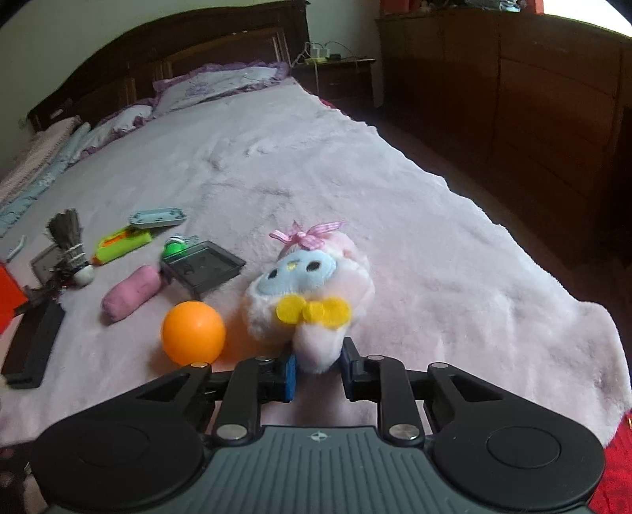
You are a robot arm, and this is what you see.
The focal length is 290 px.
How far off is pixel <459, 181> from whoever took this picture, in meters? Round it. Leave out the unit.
1.15
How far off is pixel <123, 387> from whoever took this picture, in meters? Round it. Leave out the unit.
0.16
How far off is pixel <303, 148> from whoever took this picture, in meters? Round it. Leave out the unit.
0.41
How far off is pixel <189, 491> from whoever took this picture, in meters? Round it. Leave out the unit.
0.04
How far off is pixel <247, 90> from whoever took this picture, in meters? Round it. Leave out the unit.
1.15
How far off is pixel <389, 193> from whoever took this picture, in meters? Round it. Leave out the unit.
0.28
